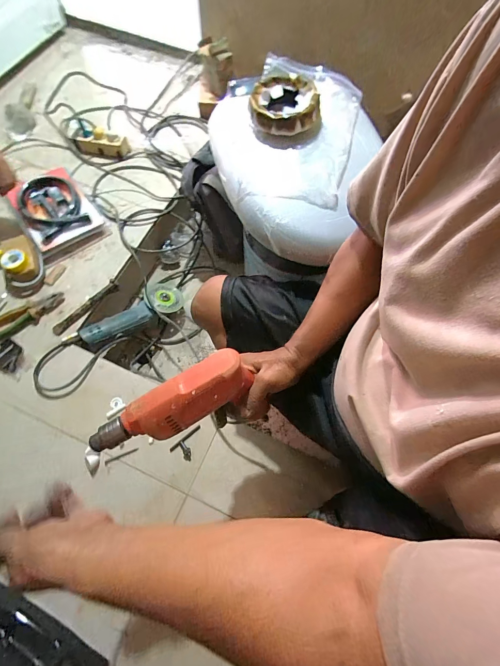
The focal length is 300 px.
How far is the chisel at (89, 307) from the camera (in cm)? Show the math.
Opposite edges: (54, 334), (116, 283)
Real size ≈ 19.5 cm
Size in pixels = √((116 − 54)² + (334 − 283)²) = 80 px
Distance from the camera = focal length × real size ÷ size in pixels = 300 × 19.5 ÷ 80 = 73.1 cm
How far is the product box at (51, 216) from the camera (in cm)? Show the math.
Opposite edges: (37, 177), (80, 251)
Real size ≈ 23.0 cm
Size in pixels = √((80 − 37)² + (251 − 177)²) = 86 px
Distance from the camera = focal length × real size ÷ size in pixels = 300 × 23.0 ÷ 86 = 80.2 cm
